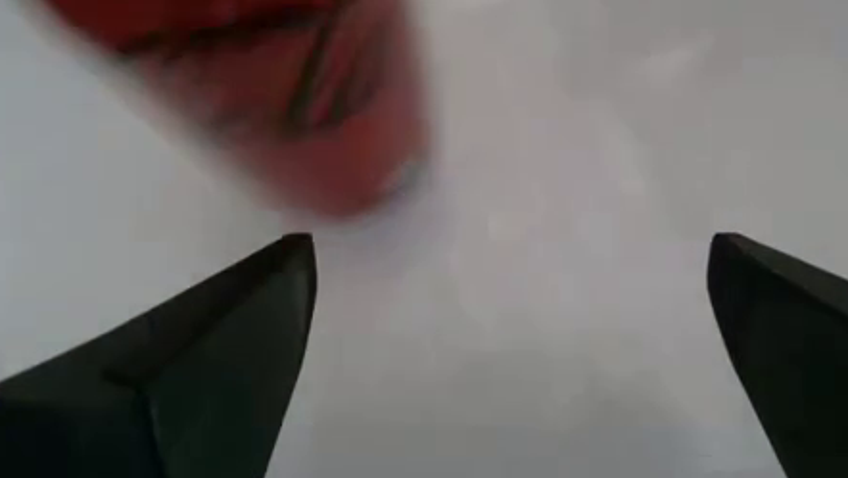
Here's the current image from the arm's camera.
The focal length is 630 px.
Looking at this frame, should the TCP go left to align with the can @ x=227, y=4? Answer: yes
